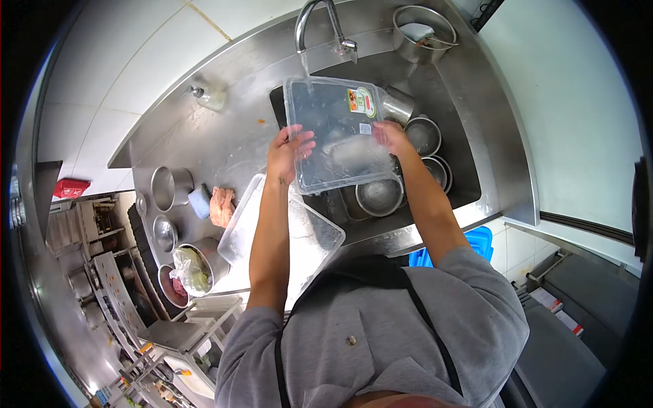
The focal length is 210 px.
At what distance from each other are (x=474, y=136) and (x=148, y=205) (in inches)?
50.68

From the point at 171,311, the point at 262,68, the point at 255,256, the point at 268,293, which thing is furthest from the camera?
the point at 171,311

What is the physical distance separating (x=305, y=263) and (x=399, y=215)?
393 mm

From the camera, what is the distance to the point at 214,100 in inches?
19.66

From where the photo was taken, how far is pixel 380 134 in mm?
576

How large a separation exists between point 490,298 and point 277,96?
2.180 ft

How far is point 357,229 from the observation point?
0.766 metres

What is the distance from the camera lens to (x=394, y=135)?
502 mm

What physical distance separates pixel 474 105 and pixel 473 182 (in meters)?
0.304

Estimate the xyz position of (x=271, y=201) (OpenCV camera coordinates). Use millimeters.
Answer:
(-117, -16, 405)

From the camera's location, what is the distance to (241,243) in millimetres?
627

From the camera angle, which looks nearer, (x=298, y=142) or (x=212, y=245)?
(x=298, y=142)

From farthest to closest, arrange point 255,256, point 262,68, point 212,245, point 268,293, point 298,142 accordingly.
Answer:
point 212,245
point 262,68
point 298,142
point 255,256
point 268,293

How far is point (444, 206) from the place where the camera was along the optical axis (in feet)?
1.224

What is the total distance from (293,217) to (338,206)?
0.276 meters

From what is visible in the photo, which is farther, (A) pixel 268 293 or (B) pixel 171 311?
(B) pixel 171 311

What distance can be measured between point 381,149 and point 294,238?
361mm

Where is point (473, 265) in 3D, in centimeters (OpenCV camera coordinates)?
(20.1, 7.9, 23.5)

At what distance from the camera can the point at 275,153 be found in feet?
1.342

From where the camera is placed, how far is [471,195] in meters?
0.673

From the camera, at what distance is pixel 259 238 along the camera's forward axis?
0.395 meters

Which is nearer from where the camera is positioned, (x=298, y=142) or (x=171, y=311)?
(x=298, y=142)

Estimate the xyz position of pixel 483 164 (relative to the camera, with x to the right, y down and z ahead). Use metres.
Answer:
(0.455, -0.133, 0.488)
